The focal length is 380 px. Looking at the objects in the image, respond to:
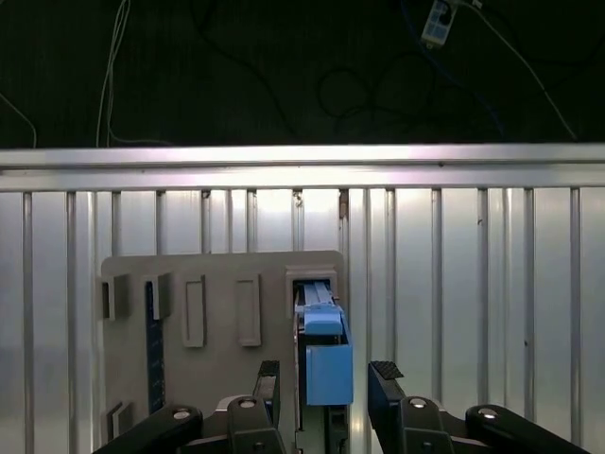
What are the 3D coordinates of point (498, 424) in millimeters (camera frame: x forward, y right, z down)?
(105, 56, 54)

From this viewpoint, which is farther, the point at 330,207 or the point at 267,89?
the point at 267,89

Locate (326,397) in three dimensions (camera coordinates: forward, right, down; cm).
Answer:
(16.5, 1.1, 7.3)

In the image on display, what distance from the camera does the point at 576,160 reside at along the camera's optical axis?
1.040 feet

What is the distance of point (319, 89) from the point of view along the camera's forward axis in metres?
1.16

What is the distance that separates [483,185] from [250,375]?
256 millimetres

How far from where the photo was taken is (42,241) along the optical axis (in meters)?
0.33

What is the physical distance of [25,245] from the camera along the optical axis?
0.33 meters

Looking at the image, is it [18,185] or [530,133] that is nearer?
[18,185]

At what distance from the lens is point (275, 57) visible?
1.16m

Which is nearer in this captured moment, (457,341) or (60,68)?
(457,341)

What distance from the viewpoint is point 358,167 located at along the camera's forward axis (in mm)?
325

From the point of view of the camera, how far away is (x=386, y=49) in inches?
45.28

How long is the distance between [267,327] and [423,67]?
3.610 feet

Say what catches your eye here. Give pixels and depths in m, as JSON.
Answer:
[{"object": "dark floor", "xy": [285, 66], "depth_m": 1.158}, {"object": "disk", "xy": [323, 326], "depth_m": 0.160}]

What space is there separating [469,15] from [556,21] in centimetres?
27.0

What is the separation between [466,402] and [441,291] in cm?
9.9

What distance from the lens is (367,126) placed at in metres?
1.16
